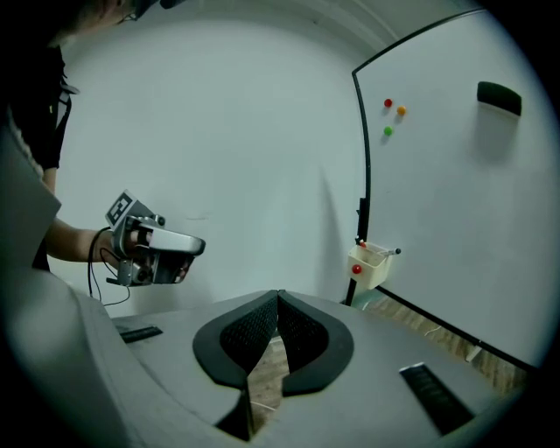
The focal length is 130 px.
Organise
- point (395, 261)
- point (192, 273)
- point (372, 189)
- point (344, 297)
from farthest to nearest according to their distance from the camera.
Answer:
1. point (344, 297)
2. point (192, 273)
3. point (372, 189)
4. point (395, 261)

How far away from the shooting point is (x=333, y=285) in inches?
42.32

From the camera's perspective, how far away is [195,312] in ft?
0.199

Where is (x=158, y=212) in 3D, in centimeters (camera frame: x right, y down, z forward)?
(-61.2, -5.8, 52.6)

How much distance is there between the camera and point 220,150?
0.601m

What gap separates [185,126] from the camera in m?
0.503

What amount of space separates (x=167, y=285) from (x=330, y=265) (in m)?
1.136

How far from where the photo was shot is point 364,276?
347 mm

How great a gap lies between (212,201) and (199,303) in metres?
0.619

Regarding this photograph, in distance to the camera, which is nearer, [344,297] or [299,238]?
[299,238]

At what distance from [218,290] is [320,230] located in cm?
77.5

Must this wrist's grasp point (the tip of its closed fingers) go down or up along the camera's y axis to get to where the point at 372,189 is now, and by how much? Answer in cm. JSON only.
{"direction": "up", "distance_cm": 17.3}

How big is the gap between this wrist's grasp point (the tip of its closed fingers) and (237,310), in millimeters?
39

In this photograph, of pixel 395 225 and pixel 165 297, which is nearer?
pixel 395 225

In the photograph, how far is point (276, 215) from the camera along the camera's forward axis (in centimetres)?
77.5

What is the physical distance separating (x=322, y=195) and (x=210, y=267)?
0.834m

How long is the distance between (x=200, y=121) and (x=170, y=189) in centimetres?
39.1

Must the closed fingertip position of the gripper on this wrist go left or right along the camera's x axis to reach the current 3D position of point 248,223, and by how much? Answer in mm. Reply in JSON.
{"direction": "left", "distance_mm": 168}

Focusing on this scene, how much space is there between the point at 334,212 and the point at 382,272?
2.139 ft

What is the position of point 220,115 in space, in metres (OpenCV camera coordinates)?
(-0.322, -0.589, 0.561)

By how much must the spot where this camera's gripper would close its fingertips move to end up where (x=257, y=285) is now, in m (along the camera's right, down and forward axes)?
(-0.139, 0.344, 0.688)

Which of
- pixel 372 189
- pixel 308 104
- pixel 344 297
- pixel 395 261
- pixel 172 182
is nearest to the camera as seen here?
pixel 395 261

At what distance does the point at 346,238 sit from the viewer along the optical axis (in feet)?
3.381

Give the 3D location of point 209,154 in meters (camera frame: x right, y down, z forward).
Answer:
(-0.362, -0.355, 0.584)

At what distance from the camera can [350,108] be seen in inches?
34.09

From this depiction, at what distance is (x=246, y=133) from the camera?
63.2 cm
